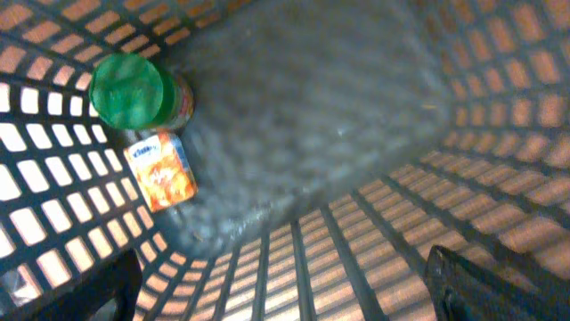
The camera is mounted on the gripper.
the green-lidded jar at (141, 97) forward distance from tips along the tool axis (cm): 17.2
planar end effector move to the green-lidded jar at (141, 97) (cm): 12.2 left and 1.3 up
